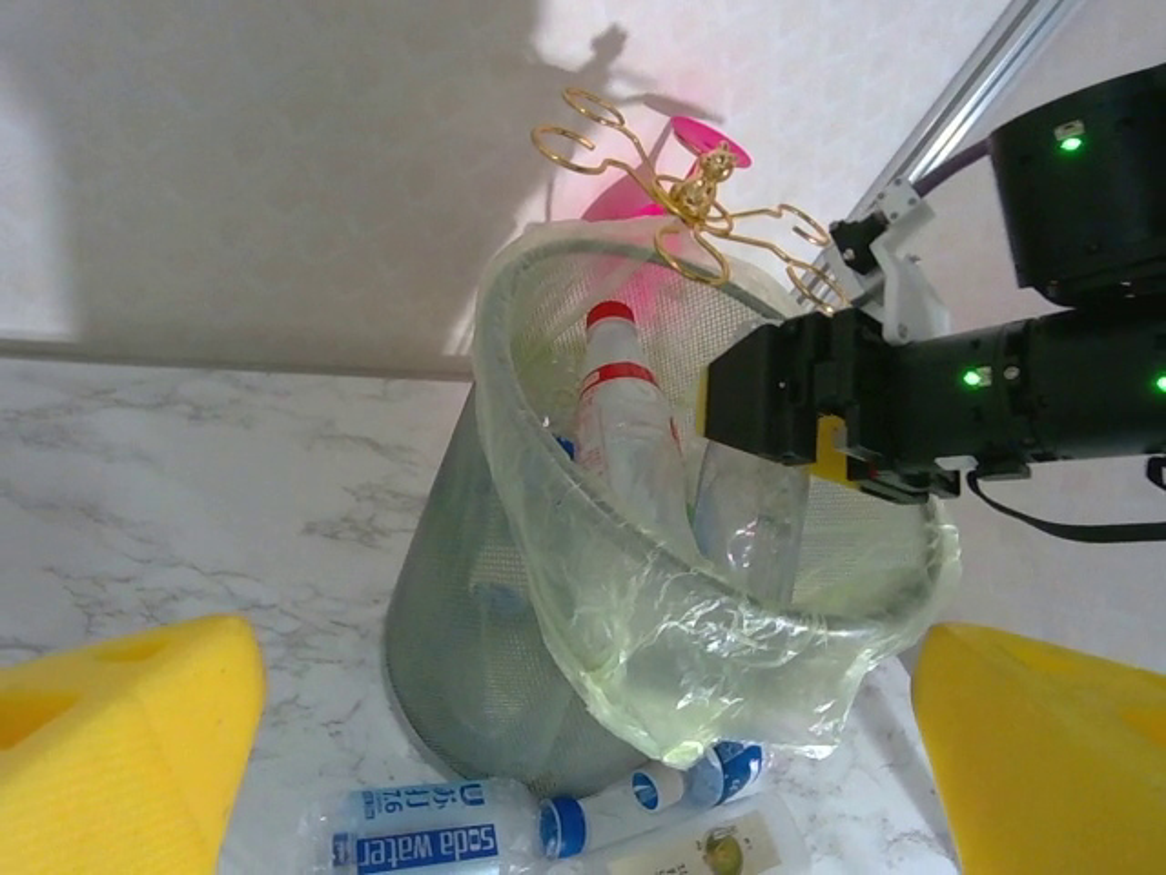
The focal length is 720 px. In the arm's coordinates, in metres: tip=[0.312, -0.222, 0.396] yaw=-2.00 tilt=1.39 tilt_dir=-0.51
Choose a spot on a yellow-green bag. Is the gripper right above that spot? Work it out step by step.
Yellow-green bag: at (729, 657)
Going straight down, the gripper lands: below the picture
Offset right in the picture ≈ 0.111 m
Offset up in the picture ≈ 0.092 m
Picture right, in the arm's axes = (cos(yaw), sin(yaw)) = (cos(-2.00), sin(-2.00)) = (-0.416, -0.909)
Picture up, in the arm's axes = (-sin(yaw), cos(yaw)) = (0.909, -0.416)
Move = offset right * picture right + offset up * picture up = 0.111 * (-0.416, -0.909) + 0.092 * (0.909, -0.416) = (0.037, -0.139) m
Goal = tip + move = (0.312, -0.222) + (0.037, -0.139) = (0.349, -0.361) m
Distance to move = sqrt(0.037^2 + (-0.139)^2) = 0.144 m
Lined up (within 0.02 m)? 0.144 >= 0.02, so no
